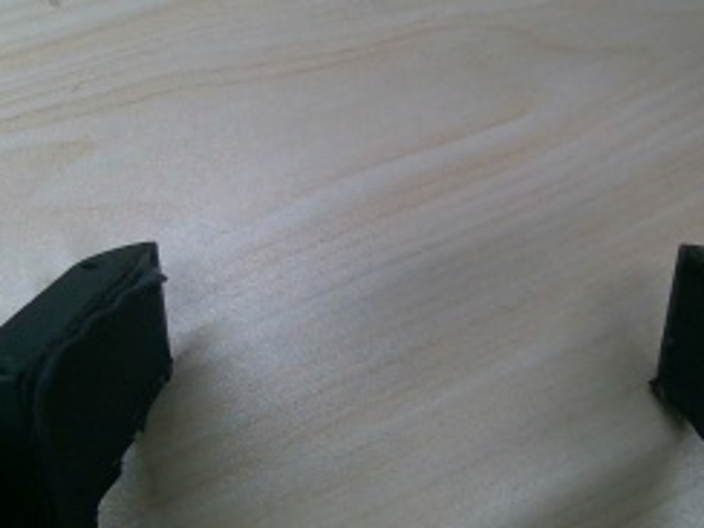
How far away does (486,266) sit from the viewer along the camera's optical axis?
113mm

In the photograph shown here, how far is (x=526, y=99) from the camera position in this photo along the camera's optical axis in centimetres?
13.0

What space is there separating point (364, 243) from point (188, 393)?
0.040m

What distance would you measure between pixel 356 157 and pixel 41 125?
2.57 inches

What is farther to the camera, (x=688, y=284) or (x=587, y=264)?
(x=587, y=264)

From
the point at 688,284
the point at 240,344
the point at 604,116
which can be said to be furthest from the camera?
the point at 604,116

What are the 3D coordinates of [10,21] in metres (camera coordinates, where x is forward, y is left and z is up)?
(0.143, 0.078, 0.056)

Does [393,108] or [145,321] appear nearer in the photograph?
[145,321]

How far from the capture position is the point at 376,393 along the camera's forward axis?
0.103m

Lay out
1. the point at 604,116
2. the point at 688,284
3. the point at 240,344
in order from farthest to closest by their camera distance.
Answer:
the point at 604,116
the point at 240,344
the point at 688,284

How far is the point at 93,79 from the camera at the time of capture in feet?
0.441

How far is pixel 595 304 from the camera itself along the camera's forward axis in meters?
0.109

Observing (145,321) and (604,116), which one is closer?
(145,321)

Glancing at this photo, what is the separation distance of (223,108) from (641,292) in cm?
8.9

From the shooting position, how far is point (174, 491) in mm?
96

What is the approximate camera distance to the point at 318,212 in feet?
0.388

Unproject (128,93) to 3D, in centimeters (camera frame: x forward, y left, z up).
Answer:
(13.3, 4.7, 3.6)

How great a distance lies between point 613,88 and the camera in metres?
0.131

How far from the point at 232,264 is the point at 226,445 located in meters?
0.032

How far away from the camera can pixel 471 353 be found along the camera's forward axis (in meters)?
0.105

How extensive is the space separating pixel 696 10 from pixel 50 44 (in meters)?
0.147

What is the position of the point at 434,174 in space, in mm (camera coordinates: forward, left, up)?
(122, -16, 18)

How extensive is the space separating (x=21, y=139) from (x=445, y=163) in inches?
3.38
